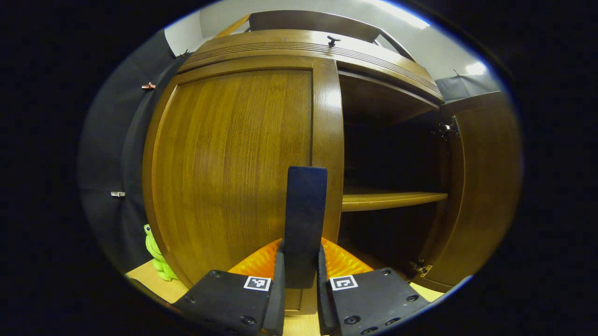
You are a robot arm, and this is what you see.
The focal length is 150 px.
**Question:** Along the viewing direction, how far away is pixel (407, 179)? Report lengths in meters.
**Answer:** about 0.334 m

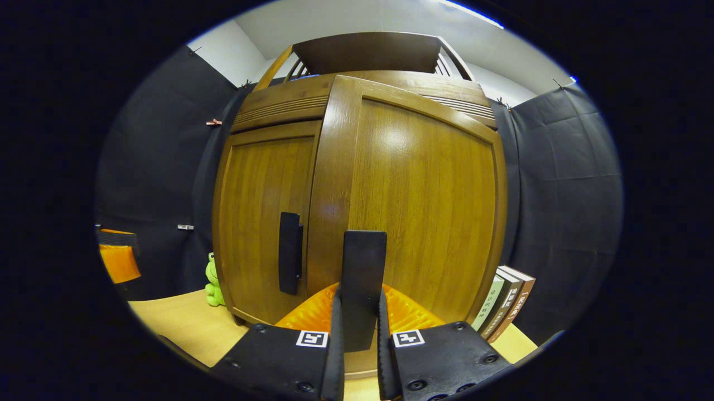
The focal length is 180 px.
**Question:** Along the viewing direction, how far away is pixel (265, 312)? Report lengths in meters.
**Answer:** about 0.283 m

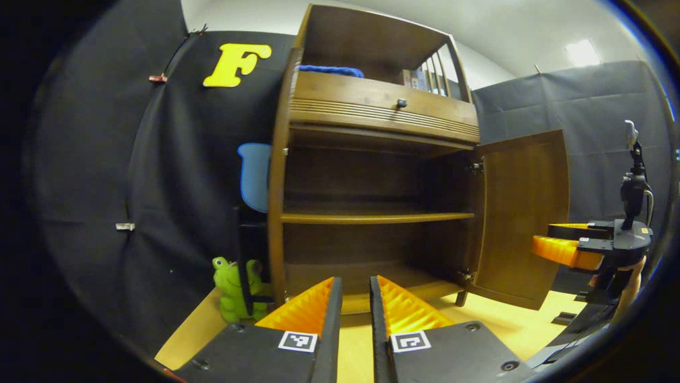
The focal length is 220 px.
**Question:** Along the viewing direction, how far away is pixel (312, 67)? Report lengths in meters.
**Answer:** about 0.497 m

